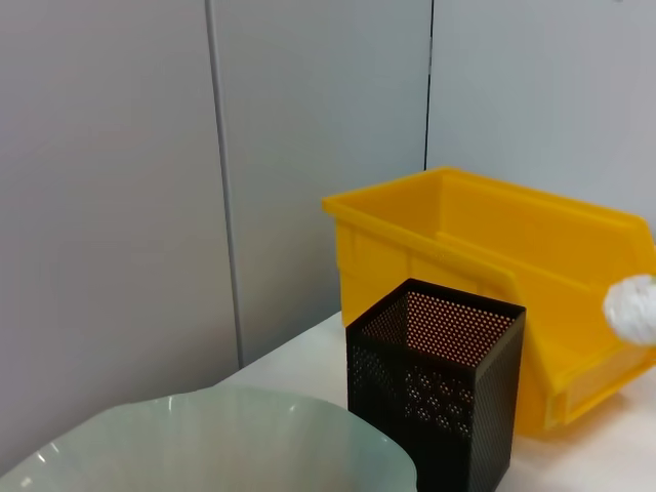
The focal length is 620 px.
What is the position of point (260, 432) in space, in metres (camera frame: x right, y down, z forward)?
(-0.033, 0.104, 0.352)

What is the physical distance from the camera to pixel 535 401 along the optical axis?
0.363m

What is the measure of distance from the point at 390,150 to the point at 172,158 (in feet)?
1.096

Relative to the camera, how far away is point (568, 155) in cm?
72.1

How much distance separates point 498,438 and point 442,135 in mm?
520

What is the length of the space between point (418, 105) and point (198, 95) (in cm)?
38.8

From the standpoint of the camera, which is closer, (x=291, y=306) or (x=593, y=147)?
(x=291, y=306)

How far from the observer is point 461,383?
29.1 centimetres

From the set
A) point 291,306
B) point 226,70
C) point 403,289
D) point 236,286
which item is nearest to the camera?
point 403,289

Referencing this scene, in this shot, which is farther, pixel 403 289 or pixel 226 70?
pixel 226 70

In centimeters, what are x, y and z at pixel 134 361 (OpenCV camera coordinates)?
(-13.0, 8.0, 44.1)

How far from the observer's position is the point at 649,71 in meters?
0.645

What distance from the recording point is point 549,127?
0.721 metres

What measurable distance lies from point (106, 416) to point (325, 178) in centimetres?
31.8

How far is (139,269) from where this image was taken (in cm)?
42.7

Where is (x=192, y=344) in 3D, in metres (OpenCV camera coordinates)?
(-0.099, 0.075, 0.483)

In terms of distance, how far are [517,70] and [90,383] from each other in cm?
56.7

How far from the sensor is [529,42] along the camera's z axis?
2.304ft

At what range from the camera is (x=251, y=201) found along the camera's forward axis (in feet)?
1.656

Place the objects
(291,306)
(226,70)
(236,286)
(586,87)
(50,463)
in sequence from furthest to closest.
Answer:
(586,87) > (291,306) > (236,286) > (226,70) > (50,463)

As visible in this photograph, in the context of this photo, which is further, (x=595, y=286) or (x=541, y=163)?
(x=541, y=163)

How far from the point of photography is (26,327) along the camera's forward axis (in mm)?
371

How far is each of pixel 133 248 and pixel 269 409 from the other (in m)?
0.146
